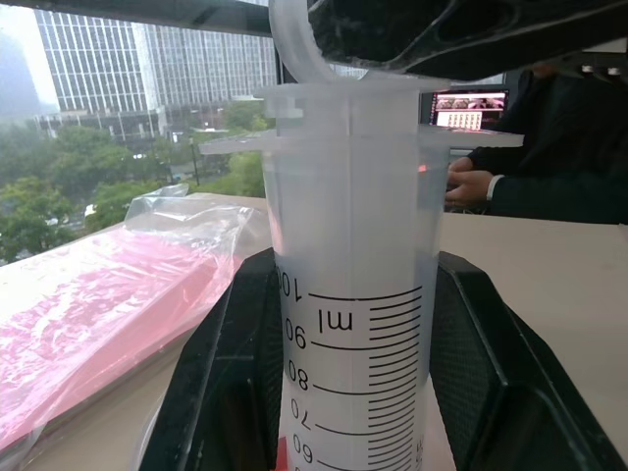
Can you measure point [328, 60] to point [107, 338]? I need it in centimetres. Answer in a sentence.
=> That's roughly 26cm.
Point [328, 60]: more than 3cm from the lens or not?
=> yes
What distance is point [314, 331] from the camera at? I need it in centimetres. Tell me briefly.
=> About 8cm from the camera.
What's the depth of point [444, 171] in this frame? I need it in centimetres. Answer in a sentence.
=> The depth is 8cm.
